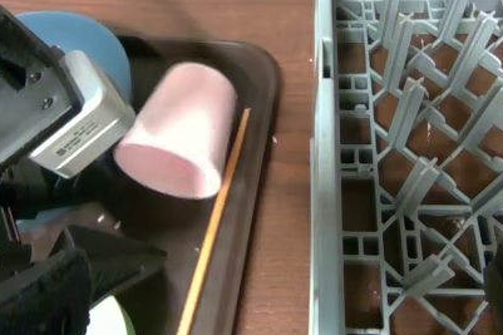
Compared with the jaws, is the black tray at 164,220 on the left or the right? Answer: left
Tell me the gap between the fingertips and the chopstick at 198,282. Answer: 0.207 m
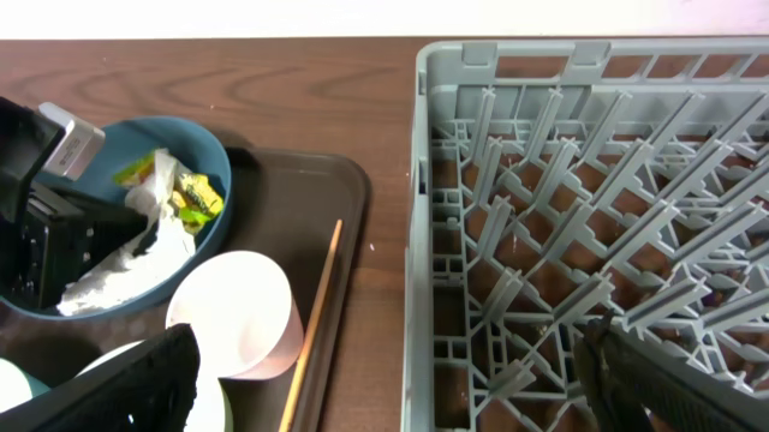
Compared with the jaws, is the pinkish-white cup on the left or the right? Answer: left
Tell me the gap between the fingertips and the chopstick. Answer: 0.219 m
